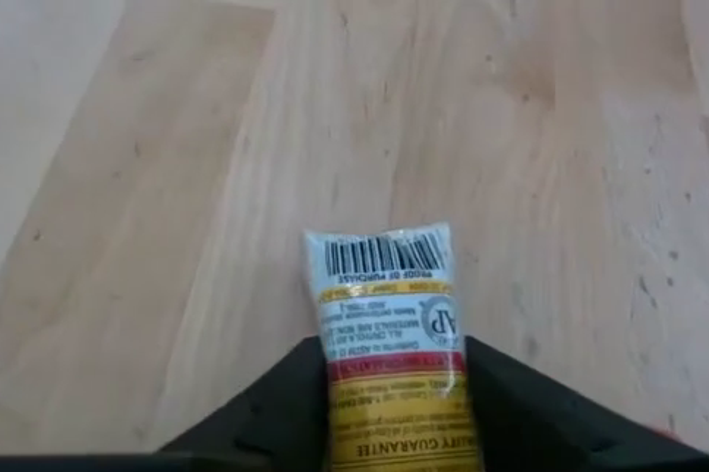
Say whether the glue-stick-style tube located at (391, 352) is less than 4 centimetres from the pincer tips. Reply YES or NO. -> YES
